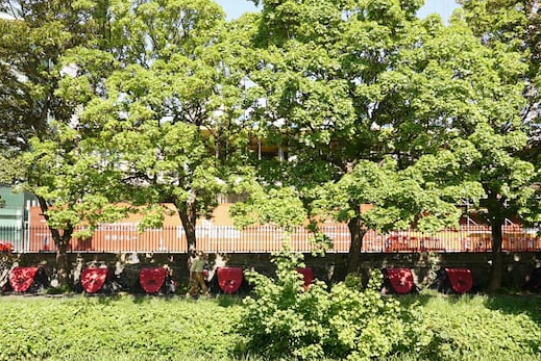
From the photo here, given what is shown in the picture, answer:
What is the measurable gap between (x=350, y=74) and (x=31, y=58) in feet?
29.5

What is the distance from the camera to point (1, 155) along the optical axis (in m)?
14.8

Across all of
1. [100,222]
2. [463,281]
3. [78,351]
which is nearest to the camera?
[78,351]

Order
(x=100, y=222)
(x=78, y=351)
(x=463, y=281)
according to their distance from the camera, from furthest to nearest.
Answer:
(x=463, y=281) > (x=100, y=222) > (x=78, y=351)

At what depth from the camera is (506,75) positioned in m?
14.6

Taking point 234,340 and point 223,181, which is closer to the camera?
point 234,340

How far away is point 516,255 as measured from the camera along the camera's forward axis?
17479 millimetres

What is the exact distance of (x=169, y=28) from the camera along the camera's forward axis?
48.7ft

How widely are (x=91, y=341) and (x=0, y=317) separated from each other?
241cm

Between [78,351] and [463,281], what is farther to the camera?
[463,281]

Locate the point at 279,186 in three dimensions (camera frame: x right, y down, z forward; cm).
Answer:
(23, 17, 1400)

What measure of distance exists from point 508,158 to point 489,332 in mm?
4139

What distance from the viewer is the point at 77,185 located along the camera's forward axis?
45.4 feet

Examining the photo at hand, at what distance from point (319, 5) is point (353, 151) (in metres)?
3.65

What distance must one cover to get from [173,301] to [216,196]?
10.1ft

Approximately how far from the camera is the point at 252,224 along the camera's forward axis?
42.4 ft

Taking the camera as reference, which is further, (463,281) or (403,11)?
(463,281)

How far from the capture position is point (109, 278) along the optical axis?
55.9 feet

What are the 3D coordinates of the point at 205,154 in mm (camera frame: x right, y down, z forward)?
(-1698, -672, 14133)

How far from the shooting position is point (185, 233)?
55.0 feet

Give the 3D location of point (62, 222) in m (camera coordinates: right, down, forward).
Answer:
(-5.35, 1.07, 13.60)

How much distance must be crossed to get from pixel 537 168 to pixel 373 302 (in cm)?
599

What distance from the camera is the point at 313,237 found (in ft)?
45.1
